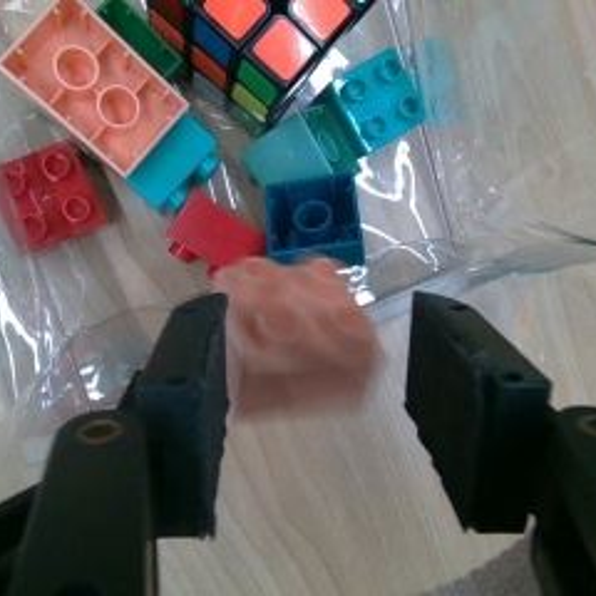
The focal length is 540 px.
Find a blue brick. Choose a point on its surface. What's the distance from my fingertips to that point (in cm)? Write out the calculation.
Where the fingertips would meet: at (317, 330), depth ≈ 11.2 cm
Blue brick: at (309, 204), depth ≈ 18.8 cm
Ahead = object depth - fingertip depth = 18.8 - 11.2 = 7.6 cm
Right of the fingertips ≈ 0.3 cm
Down from the fingertips ≈ -3.9 cm
Distance = sqrt(ahead^2 + right^2 + down^2) = sqrt(7.6^2 + 0.3^2 + (-3.9)^2) = 8.5 cm
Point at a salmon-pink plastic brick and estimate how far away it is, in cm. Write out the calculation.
Pixel: (73, 65)
Edge pixels: (61, 120), (128, 44)
Size in the image = sqrt((128 - 61)^2 + (120 - 44)^2) = 101 px
Real size ≈ 3.1 cm
Depth = focal length * real size / size in the image = 540 * 3.1 / 101 = 16.6 cm
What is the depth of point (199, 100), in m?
0.217
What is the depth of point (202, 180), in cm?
18.9
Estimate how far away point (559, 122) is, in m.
0.254
